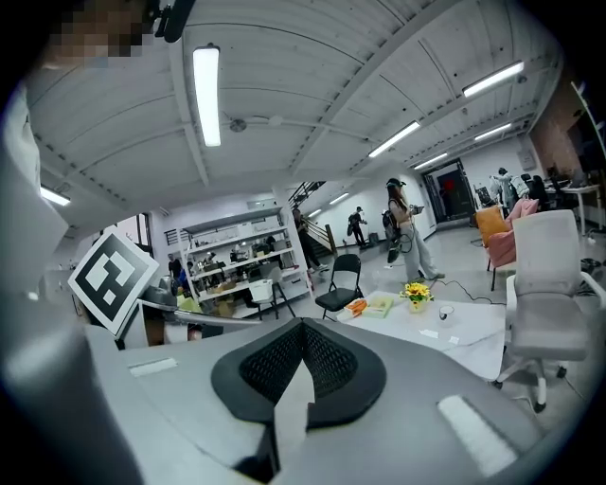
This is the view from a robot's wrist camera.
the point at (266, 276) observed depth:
237 cm
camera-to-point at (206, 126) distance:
107 cm
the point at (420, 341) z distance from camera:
50 cm
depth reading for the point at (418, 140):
271 cm
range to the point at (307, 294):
289 cm
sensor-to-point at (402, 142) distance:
279 cm
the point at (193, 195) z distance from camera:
239 cm
